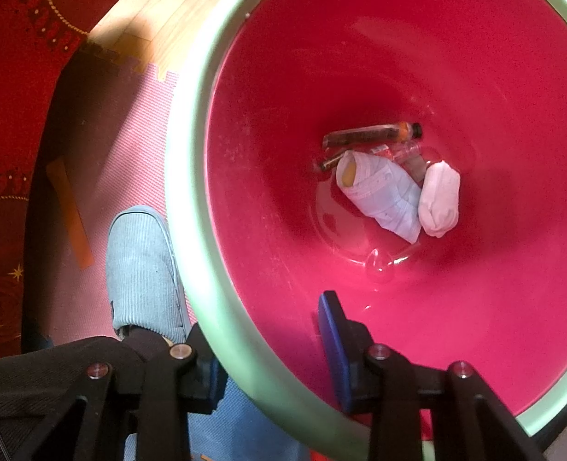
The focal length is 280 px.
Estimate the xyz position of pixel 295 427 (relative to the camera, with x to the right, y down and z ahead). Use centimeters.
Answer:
(0.4, 7.0, 8.3)

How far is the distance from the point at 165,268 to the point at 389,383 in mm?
313

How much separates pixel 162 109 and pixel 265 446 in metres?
0.564

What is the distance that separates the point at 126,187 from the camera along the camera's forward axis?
1.247ft

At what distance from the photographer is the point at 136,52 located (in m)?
0.380

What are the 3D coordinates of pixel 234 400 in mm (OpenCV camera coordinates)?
(-77, 268, 386)

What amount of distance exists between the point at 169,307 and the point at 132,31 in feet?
1.627

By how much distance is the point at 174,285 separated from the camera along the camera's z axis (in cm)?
33.4

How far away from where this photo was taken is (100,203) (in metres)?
0.387

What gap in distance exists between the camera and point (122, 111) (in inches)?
14.96

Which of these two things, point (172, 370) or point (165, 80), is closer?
point (172, 370)

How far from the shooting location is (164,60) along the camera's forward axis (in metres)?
0.375

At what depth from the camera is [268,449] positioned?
0.374 meters

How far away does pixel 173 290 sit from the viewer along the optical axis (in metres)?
0.330

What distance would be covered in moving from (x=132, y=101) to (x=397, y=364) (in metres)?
0.480

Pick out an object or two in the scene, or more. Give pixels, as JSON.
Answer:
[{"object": "red bin", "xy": [191, 205]}]
